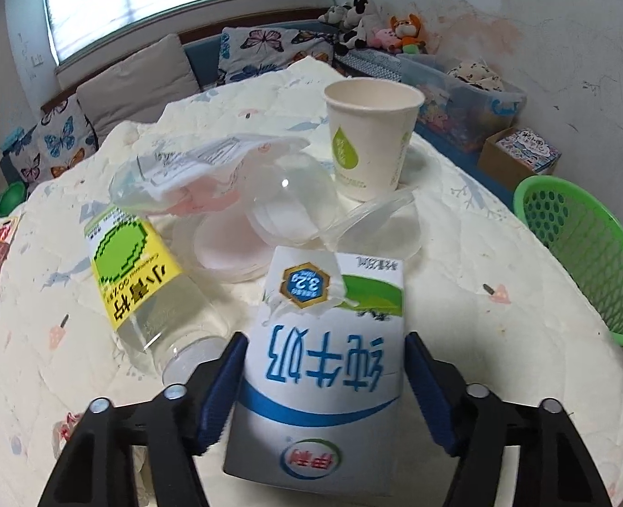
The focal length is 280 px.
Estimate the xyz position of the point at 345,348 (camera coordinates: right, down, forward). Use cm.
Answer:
(1.3, 3.7, 10.4)

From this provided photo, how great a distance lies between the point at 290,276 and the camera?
5.00 inches

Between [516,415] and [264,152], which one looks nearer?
[516,415]

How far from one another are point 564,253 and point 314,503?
524 millimetres

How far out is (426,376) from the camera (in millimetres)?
83

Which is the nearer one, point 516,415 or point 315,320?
point 516,415

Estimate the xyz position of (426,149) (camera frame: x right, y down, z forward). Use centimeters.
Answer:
(12.0, -11.1, 26.5)

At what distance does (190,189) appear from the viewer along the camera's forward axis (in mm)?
122

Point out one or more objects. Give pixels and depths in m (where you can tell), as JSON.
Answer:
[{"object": "upright paper cup", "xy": [370, 147], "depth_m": 0.171}, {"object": "green basket", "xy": [589, 247]}, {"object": "bag", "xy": [207, 170], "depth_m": 0.123}, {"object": "small crumpled wrapper", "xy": [65, 429]}, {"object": "yellow-green label", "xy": [143, 274], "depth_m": 0.130}]

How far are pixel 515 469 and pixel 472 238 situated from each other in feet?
0.537

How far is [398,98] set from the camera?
0.182 metres

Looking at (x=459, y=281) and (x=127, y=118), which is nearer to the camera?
(x=459, y=281)

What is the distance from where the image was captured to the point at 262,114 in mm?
338

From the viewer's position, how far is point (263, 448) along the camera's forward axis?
0.266 feet

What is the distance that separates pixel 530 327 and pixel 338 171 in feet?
0.587

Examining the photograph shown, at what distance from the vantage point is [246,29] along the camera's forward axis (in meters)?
1.058

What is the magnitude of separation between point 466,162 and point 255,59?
108.2cm

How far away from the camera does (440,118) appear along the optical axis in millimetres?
815
